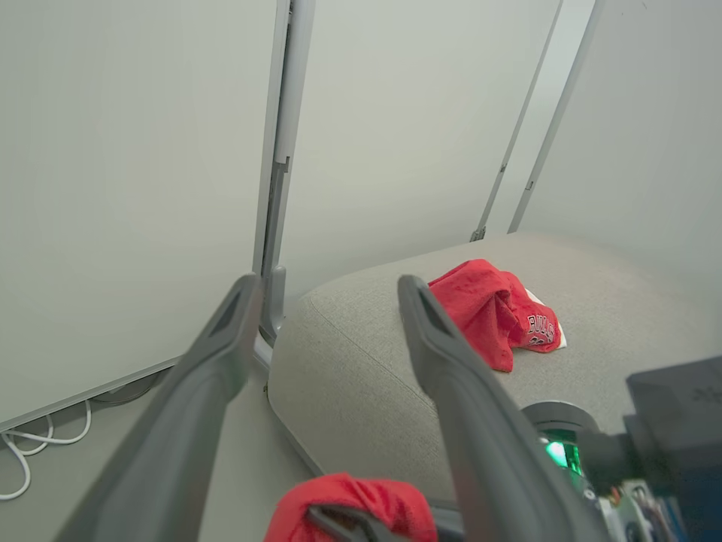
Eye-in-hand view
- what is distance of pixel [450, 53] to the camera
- Pixel [450, 53] sits about 93.8cm away.
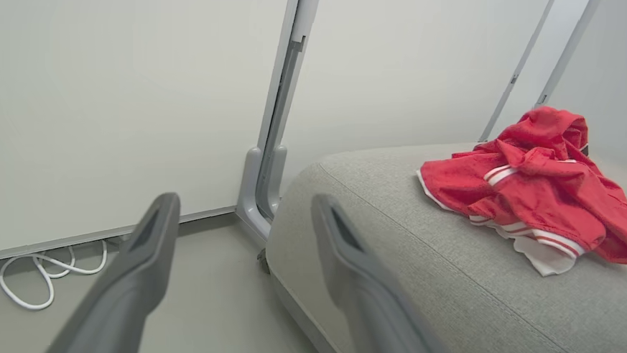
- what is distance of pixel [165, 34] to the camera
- Pixel [165, 34] sits about 55.5cm away.
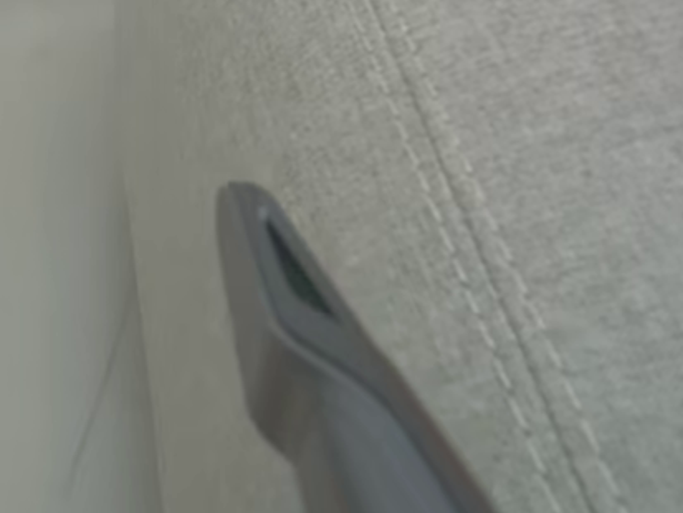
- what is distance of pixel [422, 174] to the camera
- Pixel [422, 174] sits about 17.1cm away.
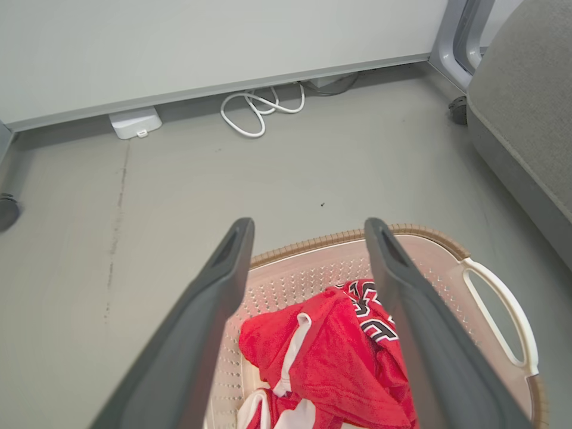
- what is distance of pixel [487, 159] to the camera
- Pixel [487, 159] sits about 47.8cm away.
